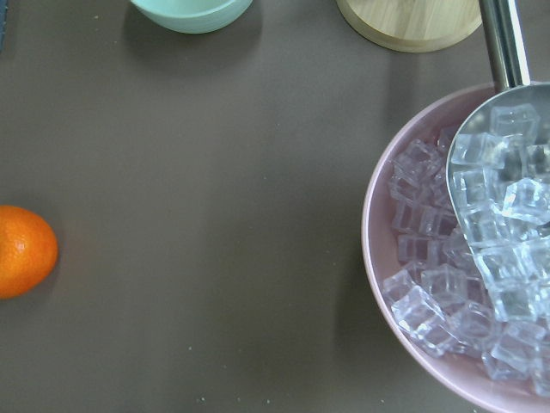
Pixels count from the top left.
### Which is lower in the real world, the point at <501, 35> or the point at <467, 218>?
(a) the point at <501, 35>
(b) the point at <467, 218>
b

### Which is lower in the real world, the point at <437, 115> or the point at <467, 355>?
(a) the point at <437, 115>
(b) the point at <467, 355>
b

